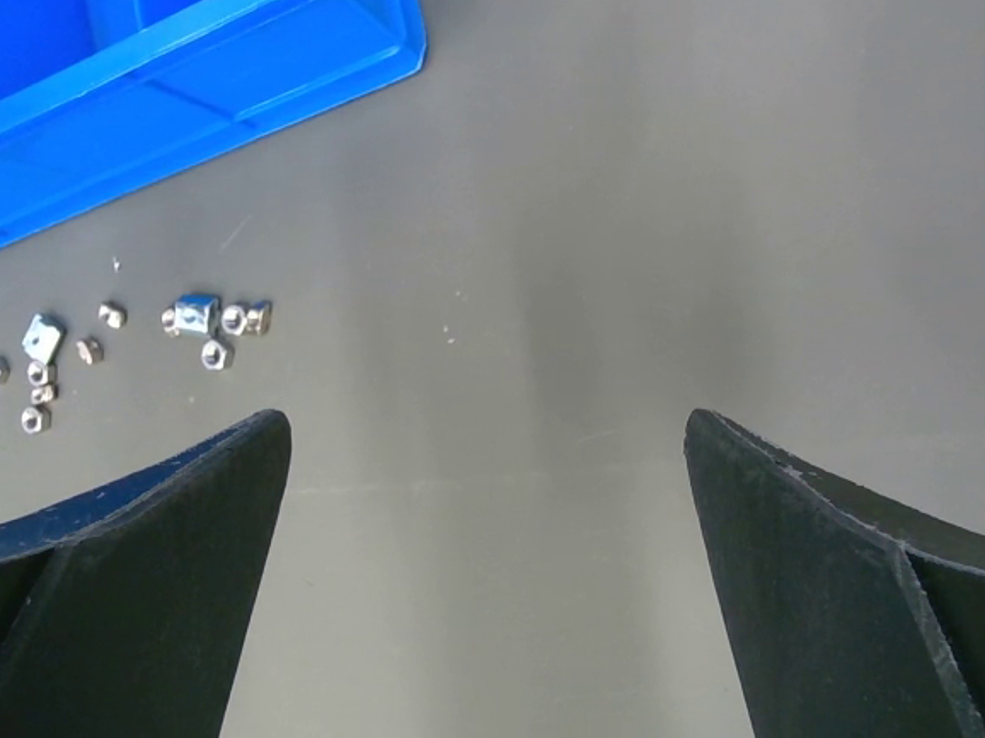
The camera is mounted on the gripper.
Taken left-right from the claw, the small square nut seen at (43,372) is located 23.0 cm left.
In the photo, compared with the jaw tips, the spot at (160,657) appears lower.
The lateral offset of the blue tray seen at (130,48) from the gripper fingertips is 11.6 cm left.
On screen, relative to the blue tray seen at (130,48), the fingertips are lower.
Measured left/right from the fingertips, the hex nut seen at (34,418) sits 23.9 cm left.
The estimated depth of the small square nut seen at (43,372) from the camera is 33.6 cm.
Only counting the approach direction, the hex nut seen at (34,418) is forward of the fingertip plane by 10.7 cm.
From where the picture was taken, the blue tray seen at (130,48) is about 21.2 cm away.
